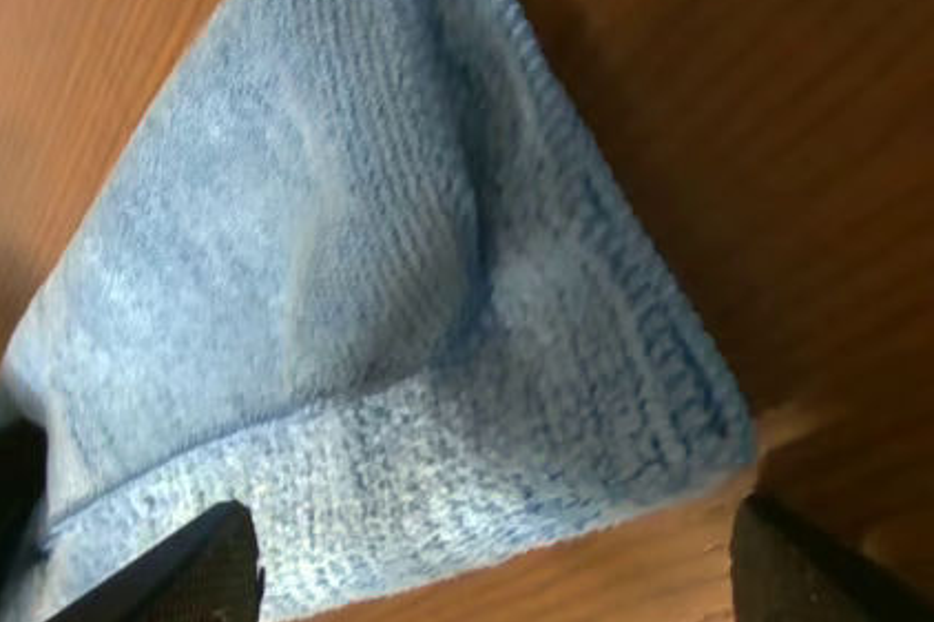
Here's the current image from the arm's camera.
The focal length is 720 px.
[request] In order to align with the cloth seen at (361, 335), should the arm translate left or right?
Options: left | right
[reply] left
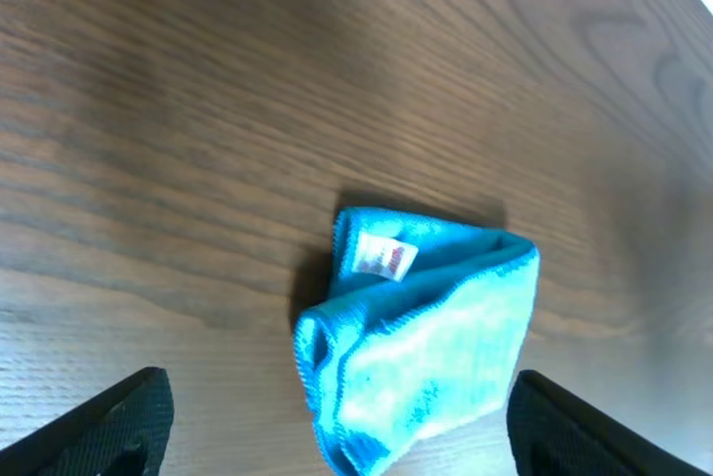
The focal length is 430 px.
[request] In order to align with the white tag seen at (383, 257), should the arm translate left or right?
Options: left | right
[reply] right
